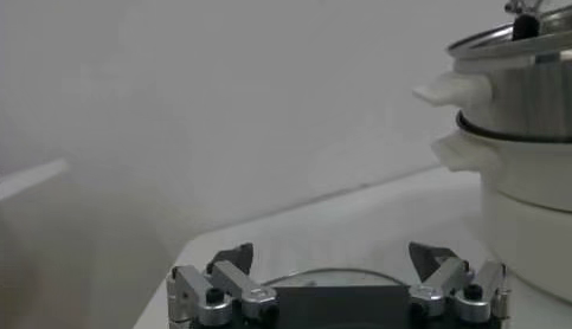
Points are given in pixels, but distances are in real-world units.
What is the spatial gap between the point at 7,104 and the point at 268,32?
462 millimetres

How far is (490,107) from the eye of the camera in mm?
296

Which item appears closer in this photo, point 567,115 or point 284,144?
point 567,115

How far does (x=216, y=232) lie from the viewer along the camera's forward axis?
2.333 feet

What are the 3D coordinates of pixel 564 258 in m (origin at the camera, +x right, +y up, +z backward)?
(0.212, -0.072, -0.281)

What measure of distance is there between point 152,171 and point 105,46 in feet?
0.720

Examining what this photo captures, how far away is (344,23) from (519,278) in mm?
451

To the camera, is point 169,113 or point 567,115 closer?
point 567,115

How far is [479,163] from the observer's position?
1.027 ft

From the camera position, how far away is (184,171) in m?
0.704

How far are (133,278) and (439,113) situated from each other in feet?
2.126

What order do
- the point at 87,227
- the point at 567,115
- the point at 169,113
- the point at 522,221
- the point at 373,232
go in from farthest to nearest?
1. the point at 87,227
2. the point at 169,113
3. the point at 373,232
4. the point at 522,221
5. the point at 567,115

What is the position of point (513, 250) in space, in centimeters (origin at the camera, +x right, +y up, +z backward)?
(20.2, -7.6, -33.2)

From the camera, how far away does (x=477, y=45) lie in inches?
15.60

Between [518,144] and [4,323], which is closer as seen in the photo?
[518,144]

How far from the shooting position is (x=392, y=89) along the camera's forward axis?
647 millimetres

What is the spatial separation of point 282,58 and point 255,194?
244 millimetres

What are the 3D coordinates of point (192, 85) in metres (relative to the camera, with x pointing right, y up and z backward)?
(-0.156, 0.132, -0.663)

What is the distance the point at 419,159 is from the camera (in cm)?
67.7

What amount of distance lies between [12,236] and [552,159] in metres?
0.865

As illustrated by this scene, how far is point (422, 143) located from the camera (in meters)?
0.669

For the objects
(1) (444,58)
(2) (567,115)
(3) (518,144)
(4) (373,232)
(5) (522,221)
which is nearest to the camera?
(2) (567,115)

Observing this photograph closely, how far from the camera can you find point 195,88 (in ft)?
2.178
